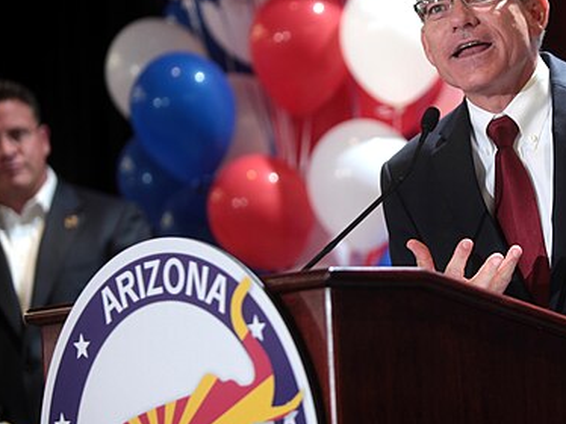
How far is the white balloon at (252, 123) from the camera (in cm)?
407.8
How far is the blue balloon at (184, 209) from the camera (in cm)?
402.7
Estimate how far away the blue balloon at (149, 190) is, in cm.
421.1
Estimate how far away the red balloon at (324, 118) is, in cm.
397.9
